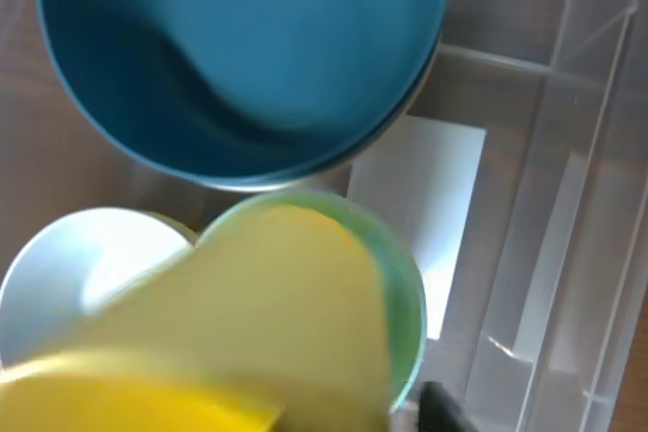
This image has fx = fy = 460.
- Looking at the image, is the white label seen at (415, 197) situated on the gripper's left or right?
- Right, that's it.
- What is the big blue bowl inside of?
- A clear plastic bin
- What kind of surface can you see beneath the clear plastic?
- It is a brown surface that looks like wood.
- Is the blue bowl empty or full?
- The blue bowl is empty.
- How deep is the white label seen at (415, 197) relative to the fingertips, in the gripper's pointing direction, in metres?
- 0.184 m from the fingertips.
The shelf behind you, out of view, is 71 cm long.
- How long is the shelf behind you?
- The shelf behind you is 71 cm long.
